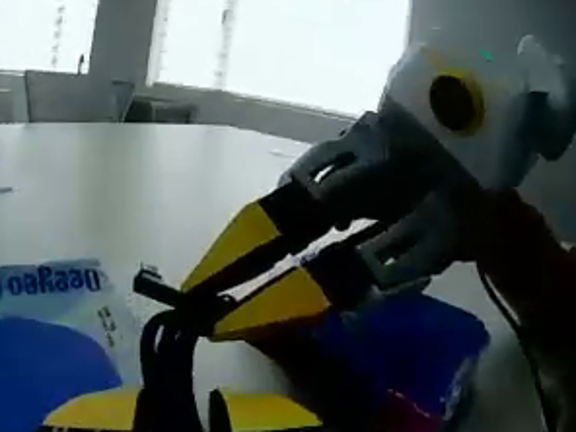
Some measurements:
- nearer of the surface at (360, 92) and the crinkly plastic packet at pixel (14, 290): crinkly plastic packet at pixel (14, 290)
- nearer of the surface at (2, 160) and the surface at (158, 22): surface at (2, 160)
- nearer of the blue pack at pixel (415, 355) and the surface at (238, 281): surface at (238, 281)
- nearer of the surface at (67, 67) and the surface at (405, 250): surface at (405, 250)
- camera-to-surface at (366, 24) distance (mm): 2202
- the blue pack at pixel (415, 355) ↔ the surface at (158, 22) distance (mm): 2998
